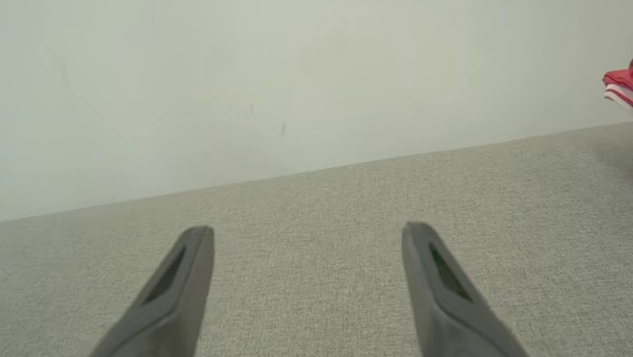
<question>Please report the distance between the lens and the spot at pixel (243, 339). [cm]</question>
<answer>The spot at pixel (243, 339) sits about 26.4 cm away.</answer>
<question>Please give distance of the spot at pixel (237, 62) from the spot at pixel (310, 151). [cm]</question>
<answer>About 14.9 cm.</answer>
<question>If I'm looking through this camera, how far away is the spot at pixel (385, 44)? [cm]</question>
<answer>57.6 cm, roughly.</answer>
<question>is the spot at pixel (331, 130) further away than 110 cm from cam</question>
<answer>No.</answer>
